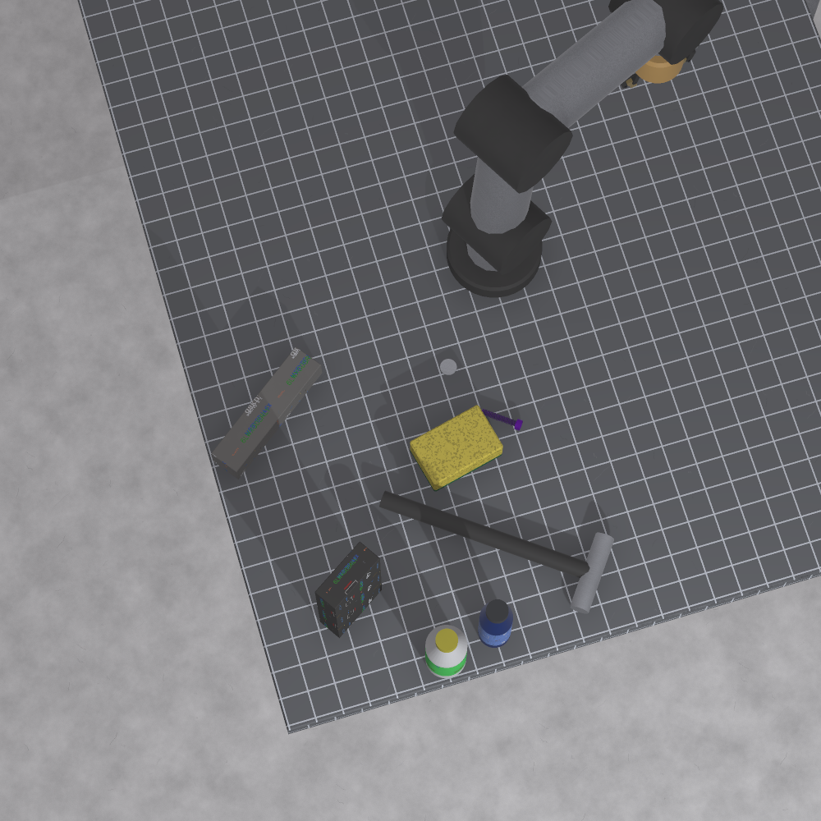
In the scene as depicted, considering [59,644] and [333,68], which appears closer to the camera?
[333,68]

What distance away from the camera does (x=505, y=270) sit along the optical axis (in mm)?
3381

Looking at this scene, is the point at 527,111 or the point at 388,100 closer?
the point at 527,111

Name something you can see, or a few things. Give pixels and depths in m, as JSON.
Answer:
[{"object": "bolt", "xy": [504, 419], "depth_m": 3.427}, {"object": "hammer", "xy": [515, 545], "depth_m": 3.358}]

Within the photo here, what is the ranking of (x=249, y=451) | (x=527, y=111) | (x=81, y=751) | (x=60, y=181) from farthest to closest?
(x=60, y=181) → (x=81, y=751) → (x=249, y=451) → (x=527, y=111)

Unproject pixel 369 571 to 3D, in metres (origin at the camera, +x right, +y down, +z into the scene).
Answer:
(-0.054, 0.209, 3.187)

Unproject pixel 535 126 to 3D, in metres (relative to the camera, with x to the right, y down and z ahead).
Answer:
(0.158, -0.359, 3.085)

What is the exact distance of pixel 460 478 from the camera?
3412 mm

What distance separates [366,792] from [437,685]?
2.534 ft

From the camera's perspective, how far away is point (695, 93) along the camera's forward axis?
3585mm

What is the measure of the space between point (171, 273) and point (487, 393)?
0.486 m

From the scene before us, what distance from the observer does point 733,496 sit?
340.4 cm

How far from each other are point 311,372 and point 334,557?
0.859 feet

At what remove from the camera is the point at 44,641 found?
4.124 meters

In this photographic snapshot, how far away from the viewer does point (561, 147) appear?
3.136 meters

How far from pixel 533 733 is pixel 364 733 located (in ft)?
0.925

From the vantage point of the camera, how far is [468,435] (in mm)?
3389

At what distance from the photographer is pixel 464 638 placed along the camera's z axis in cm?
325.5
